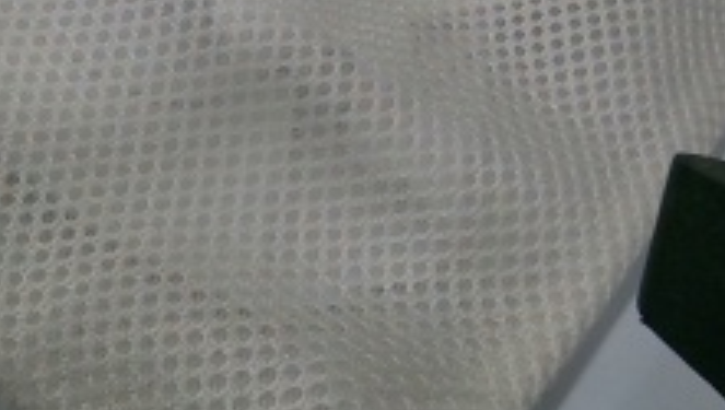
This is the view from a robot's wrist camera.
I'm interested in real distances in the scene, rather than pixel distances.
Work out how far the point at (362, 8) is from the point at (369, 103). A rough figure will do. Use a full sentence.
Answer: The direct distance between the point at (362, 8) and the point at (369, 103) works out to 3 cm.
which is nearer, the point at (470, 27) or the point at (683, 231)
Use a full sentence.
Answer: In the comparison between the point at (470, 27) and the point at (683, 231), the closer to the camera is the point at (683, 231).
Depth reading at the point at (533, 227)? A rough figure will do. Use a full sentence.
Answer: The photo places the point at (533, 227) at a depth of 15 cm.
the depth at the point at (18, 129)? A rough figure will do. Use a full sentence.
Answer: The point at (18, 129) sits 13 cm from the camera.
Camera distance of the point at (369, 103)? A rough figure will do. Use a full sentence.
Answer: The camera's distance to the point at (369, 103) comes out to 15 cm.
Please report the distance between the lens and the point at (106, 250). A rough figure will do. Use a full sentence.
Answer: The point at (106, 250) appears at a camera distance of 12 cm.
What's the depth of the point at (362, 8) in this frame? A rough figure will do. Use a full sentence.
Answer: The scene depth at the point at (362, 8) is 16 cm.
